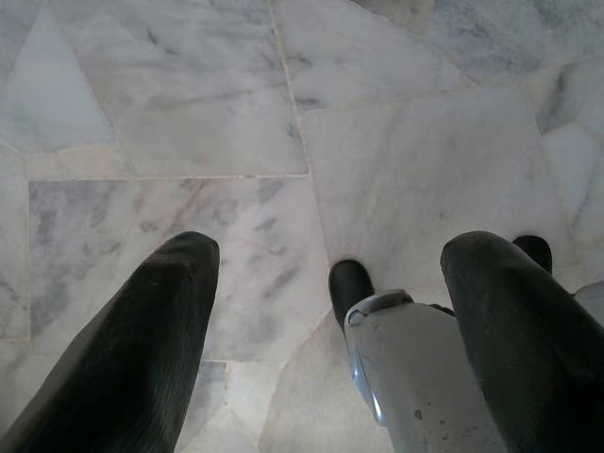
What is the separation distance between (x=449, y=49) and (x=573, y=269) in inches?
16.15

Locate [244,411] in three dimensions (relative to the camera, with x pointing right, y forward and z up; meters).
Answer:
(-0.101, 0.646, -0.312)

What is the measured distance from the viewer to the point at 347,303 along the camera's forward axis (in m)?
0.590

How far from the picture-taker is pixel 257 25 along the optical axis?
637mm

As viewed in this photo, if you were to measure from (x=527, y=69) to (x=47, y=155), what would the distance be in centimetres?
82.0

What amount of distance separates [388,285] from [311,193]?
19.6 centimetres

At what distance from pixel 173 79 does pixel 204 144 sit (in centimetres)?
12.4

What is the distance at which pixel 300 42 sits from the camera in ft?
2.076

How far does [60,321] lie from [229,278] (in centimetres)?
30.9

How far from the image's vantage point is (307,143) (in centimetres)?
63.4

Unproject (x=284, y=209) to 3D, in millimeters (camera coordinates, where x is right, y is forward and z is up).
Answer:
(-34, 638, 30)

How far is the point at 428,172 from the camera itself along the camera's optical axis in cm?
62.6

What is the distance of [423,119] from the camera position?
24.61 inches

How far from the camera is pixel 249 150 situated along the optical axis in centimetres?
64.0

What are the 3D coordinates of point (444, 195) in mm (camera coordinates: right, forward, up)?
(228, 625, 51)

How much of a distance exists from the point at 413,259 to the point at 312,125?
0.275 metres

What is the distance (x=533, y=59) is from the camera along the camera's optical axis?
0.616 m

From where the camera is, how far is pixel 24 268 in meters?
0.667
